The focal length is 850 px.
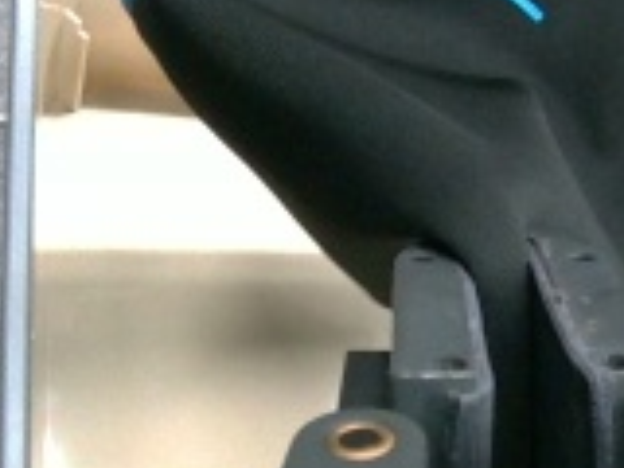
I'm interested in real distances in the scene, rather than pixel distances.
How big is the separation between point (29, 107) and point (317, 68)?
0.086 m

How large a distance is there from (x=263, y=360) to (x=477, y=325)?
180mm

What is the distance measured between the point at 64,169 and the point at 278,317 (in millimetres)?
79

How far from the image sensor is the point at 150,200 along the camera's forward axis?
27.5cm

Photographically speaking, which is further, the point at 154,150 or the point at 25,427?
the point at 154,150

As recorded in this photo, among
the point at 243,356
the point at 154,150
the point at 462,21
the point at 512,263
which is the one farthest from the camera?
the point at 154,150

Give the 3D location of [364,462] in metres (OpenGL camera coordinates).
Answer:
(0.004, -0.018, -0.067)

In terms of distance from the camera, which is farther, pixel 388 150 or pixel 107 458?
pixel 107 458

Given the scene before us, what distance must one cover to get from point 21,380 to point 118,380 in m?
0.091

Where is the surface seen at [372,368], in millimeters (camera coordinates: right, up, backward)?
(7, -15, -92)

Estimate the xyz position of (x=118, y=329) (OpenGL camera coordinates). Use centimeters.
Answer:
(-5.4, -2.7, -25.0)

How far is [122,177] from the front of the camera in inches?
10.82

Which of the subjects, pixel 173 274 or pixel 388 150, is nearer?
pixel 388 150

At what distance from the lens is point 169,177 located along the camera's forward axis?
0.281 meters

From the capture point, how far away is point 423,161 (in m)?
0.108

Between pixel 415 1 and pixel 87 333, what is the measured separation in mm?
147

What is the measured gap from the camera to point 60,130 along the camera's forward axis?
0.275 metres

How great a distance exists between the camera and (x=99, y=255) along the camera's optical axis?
25.9 cm

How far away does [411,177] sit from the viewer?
4.22 inches

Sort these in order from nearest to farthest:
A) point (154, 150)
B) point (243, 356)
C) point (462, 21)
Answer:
point (462, 21) < point (243, 356) < point (154, 150)

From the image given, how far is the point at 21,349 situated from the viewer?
0.155 meters

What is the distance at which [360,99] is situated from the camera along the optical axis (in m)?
0.112

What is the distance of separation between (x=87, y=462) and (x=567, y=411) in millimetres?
176
